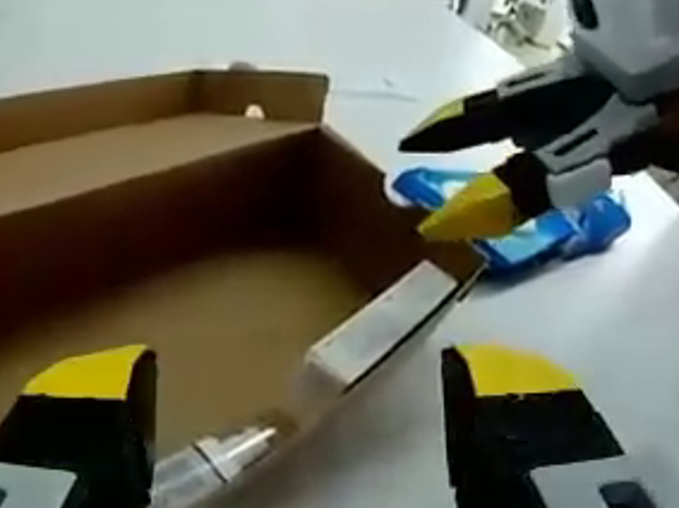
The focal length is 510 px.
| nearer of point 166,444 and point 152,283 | Point 166,444 |
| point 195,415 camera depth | 264 mm |
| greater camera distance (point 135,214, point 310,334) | Point 310,334 |
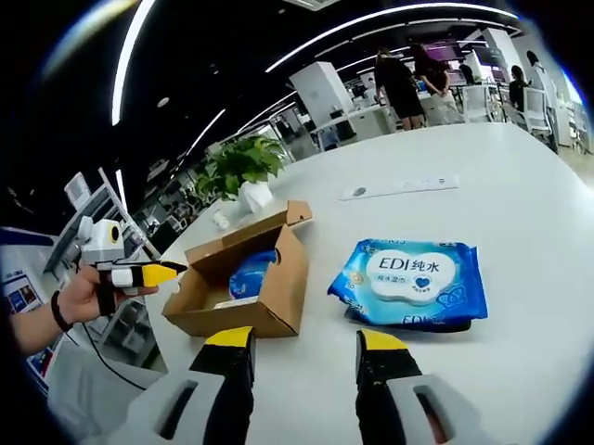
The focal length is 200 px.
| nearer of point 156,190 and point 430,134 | Point 430,134 |
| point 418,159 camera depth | 472 mm |
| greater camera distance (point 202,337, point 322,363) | Point 202,337 |
